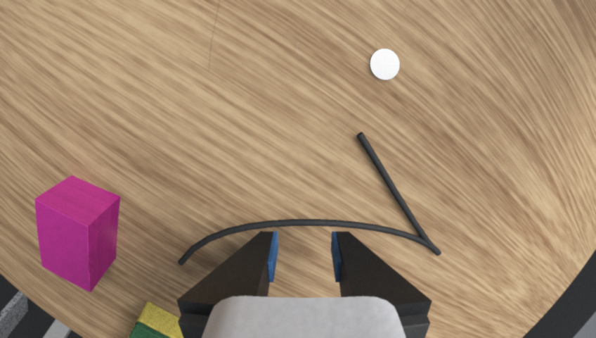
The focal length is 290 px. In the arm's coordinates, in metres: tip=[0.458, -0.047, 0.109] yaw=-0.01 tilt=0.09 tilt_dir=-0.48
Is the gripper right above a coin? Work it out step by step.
Coin: at (384, 64)
Where the gripper would land: (300, 213)
Error right in the image ≈ 0.050 m
Error up in the image ≈ 0.097 m
Image right, in the arm's axes = (cos(yaw), sin(yaw)) = (cos(-0.01), sin(-0.01)) = (1.000, -0.010)
Image up, in the arm's axes = (-sin(yaw), cos(yaw)) = (0.010, 1.000)
Move = error right · image right + error up · image up = 0.050 · (1.000, -0.010) + 0.097 · (0.010, 1.000) = (0.051, 0.097) m
New position = tip + move = (0.458, -0.047) + (0.051, 0.097) = (0.509, 0.050) m
Length of the move = √(0.051² + 0.097²) = 0.110 m
Lined up (within 0.02 m)? 0.110 ≥ 0.02, so no
